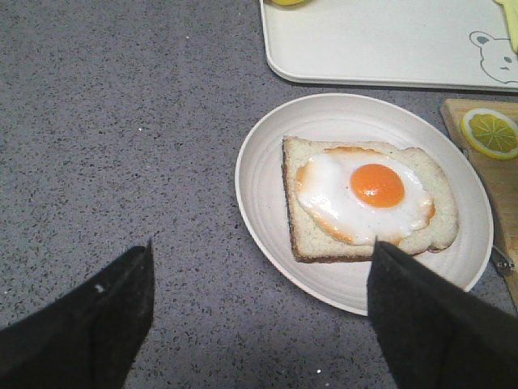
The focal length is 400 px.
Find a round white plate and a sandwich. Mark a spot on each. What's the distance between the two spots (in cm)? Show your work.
Round white plate: pixel (268, 211), depth ≈ 30.7 cm
Sandwich: pixel (363, 194), depth ≈ 29.9 cm
Difference across the image ≈ 7.3 cm
Depth difference = 30.7 - 29.9 = 0.8 cm
Straight-line distance = √(difference across the image² + depth difference²) = √(7.3² + 0.8²) = 7.3 cm
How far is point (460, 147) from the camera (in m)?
0.364
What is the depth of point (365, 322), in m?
0.271
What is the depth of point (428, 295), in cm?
8.2
